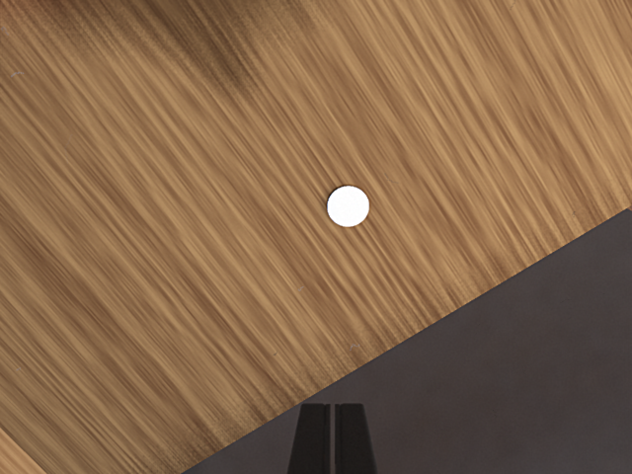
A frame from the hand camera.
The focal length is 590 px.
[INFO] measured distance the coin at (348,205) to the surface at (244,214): 0.055 m
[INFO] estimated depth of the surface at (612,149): 0.301 m
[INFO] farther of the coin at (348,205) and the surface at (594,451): the surface at (594,451)
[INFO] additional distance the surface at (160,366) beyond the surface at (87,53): 0.055 m
